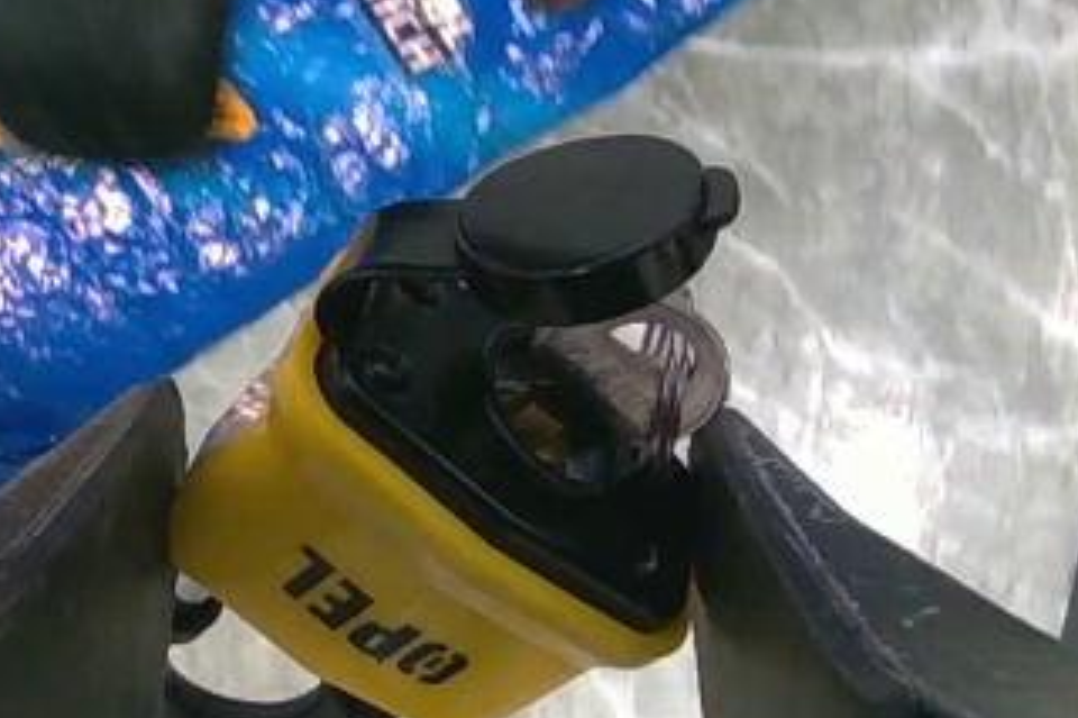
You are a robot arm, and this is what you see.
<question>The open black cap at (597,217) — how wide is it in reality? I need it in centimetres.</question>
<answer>2.4 cm, roughly.</answer>
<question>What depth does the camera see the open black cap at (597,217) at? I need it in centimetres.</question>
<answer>Approximately 11.1 cm.</answer>
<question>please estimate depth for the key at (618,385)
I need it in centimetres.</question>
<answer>About 12.4 cm.</answer>
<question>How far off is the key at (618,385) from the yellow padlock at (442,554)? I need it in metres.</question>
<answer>The distance is about 0.023 m.</answer>
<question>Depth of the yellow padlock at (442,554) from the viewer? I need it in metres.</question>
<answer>It's roughly 0.122 m from the lens.</answer>
